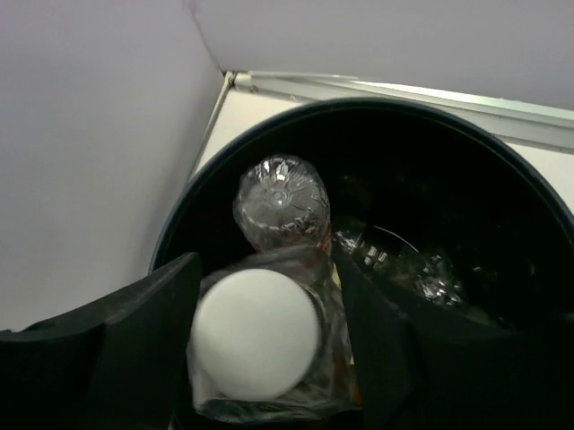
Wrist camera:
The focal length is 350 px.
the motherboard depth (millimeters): not in this picture
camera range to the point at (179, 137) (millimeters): 514
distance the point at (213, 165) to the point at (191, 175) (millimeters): 338
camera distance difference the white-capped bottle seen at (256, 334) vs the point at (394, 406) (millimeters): 55
